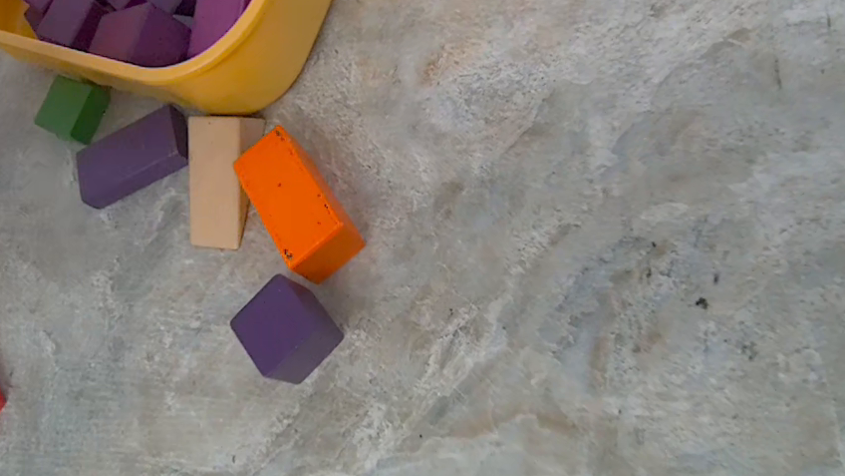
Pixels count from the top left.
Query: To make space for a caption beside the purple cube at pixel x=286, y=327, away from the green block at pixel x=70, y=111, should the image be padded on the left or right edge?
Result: right
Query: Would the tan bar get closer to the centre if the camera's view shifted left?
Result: yes
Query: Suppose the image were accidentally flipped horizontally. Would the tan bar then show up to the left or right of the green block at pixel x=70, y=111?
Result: left
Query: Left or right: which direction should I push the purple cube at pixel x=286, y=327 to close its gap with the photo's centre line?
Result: right
